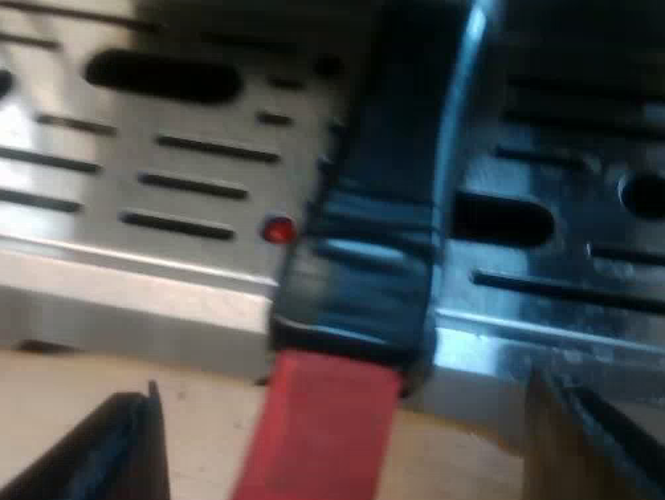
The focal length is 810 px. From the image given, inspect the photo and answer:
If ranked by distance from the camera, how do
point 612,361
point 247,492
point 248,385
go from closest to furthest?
1. point 247,492
2. point 612,361
3. point 248,385

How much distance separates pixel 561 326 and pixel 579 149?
0.212 feet

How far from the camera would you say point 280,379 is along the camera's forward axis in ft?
0.40

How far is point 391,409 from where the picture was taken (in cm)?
11.7

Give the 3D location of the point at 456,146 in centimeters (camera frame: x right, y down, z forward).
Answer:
(2.1, -1.8, 14.1)

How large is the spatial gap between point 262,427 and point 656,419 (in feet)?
0.48

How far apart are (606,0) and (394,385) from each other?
19.7 centimetres

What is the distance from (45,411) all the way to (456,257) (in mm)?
150

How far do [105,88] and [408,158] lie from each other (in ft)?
0.58

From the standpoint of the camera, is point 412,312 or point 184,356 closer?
point 412,312

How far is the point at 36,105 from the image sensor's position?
0.28 m

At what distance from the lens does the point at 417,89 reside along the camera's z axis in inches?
5.70

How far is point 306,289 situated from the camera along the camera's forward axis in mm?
124

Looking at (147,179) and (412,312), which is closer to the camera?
(412,312)

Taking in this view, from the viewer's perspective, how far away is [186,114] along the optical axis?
0.898 feet

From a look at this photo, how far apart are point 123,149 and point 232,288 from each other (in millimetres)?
64

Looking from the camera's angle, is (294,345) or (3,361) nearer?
(294,345)

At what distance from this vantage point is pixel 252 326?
238mm

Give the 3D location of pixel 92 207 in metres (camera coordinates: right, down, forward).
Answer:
(-0.075, -0.013, 0.255)

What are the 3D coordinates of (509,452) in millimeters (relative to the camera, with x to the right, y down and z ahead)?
(58, 67, 266)

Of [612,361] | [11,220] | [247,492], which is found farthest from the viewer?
[11,220]

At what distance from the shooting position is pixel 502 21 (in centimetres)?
28.4

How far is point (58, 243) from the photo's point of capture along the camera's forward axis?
249mm
